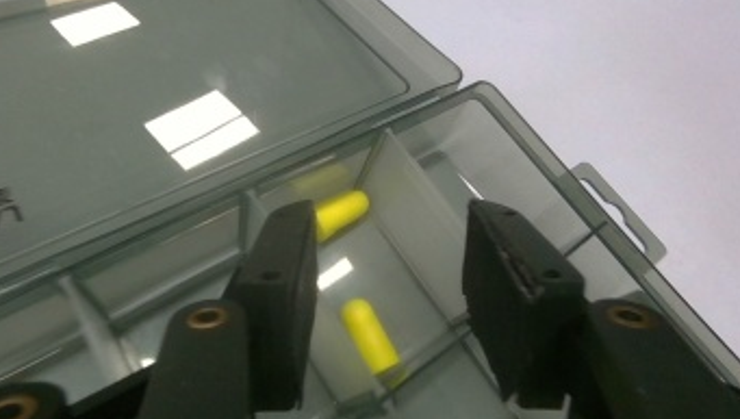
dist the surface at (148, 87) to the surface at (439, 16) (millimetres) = 150
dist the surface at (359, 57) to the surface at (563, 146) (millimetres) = 105
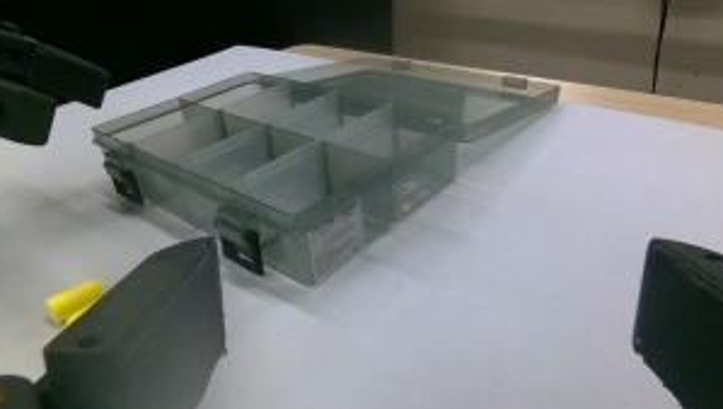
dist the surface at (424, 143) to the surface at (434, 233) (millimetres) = 47
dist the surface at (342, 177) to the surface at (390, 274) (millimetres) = 66
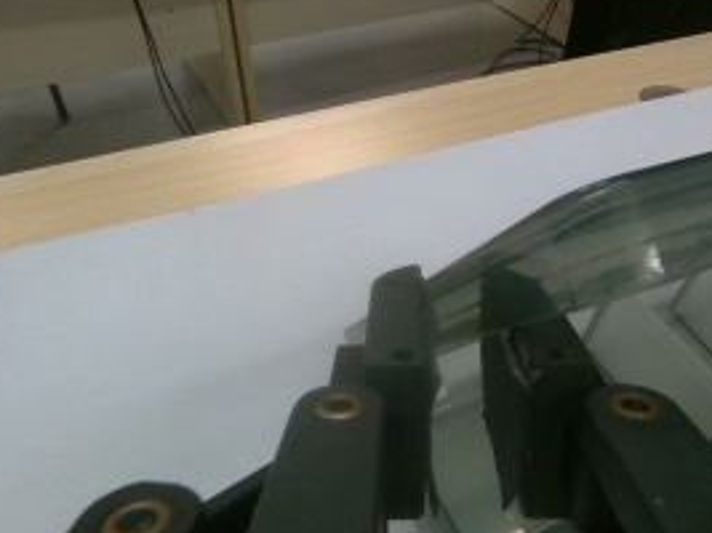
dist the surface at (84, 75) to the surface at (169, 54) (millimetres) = 180
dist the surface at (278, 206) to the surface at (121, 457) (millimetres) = 141
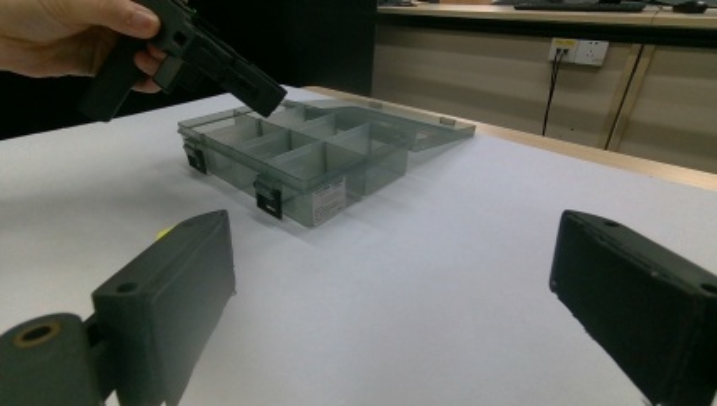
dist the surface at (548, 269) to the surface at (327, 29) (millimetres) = 1024
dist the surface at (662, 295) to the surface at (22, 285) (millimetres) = 311
